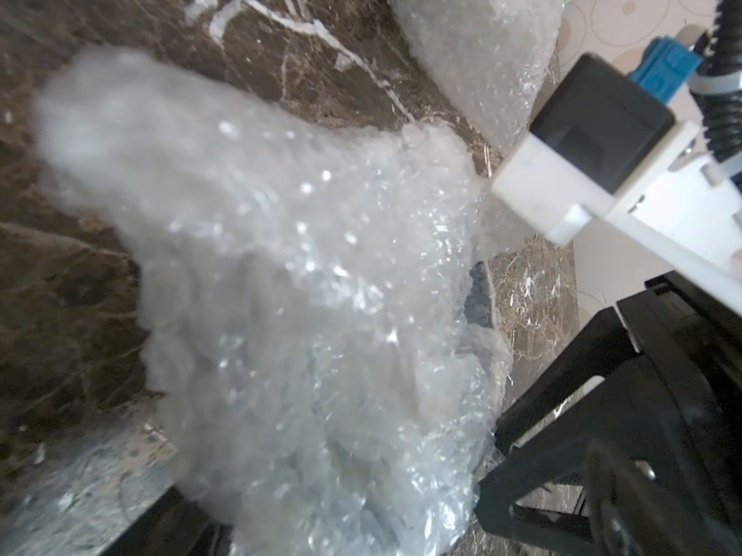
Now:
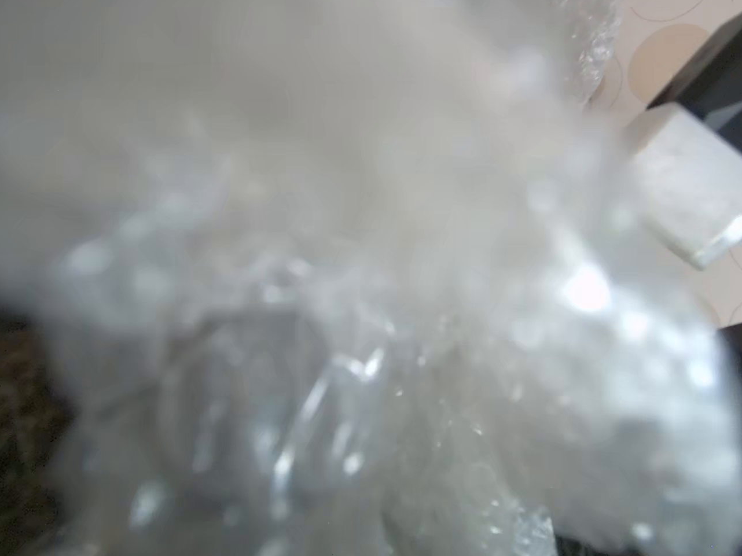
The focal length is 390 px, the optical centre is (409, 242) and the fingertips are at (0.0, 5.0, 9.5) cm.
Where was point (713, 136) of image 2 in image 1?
[552, 151]
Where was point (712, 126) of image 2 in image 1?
[550, 145]
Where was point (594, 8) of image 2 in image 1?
[518, 54]
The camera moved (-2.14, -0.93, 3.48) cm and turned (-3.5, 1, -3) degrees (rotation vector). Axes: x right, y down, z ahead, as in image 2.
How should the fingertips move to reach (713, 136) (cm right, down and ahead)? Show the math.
Match in image 1: (552, 151)
Lens distortion: small
With the camera's turn undone = (552, 151) rotated by (3.5, -1, 3) degrees = (552, 134)
Shift in x = 552 - 713 = -161 px
Pixels from centre = 552 - 409 = 143 px
Depth = (focal length * move right - pixels from centre * move ahead) / shift = (390 * (-2.14) - 143 * 3.48) / (-161) = (-834.6 - 497.64) / (-161) = -1332.24 / (-161) = 8.3 cm
Right of the camera: about 6.5 cm
Down from the camera: about -2.1 cm
Offset = (right, down, depth) - fingertips = (6.5, -2.1, 8.3) - (0.0, 5.0, 9.5) = (6.5, -7.1, -1.2) cm
Would closing now pinch that exact spot? no
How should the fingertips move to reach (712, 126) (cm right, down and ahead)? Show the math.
Match in image 1: (550, 145)
Lens distortion: small
With the camera's turn undone = (550, 145) rotated by (3.5, -1, 3) degrees = (550, 127)
Shift in x = 550 - 712 = -162 px
Pixels from centre = 550 - 409 = 141 px
Depth = (focal length * move right - pixels from centre * move ahead) / shift = (390 * (-2.14) - 141 * 3.48) / (-162) = (-834.6 - 490.68) / (-162) = -1325.28 / (-162) = 8.2 cm
Right of the camera = (x - centre x) * depth / focal length = (712 - 409) * 8.2 / 390 = 6.4 cm
Down from the camera = (y - centre y) * depth / focal length = (126 - 242) * 8.2 / 390 = -2.4 cm
Offset = (right, down, depth) - fingertips = (6.4, -2.4, 8.2) - (0.0, 5.0, 9.5) = (6.4, -7.4, -1.3) cm
Would closing now pinch that exact spot? no
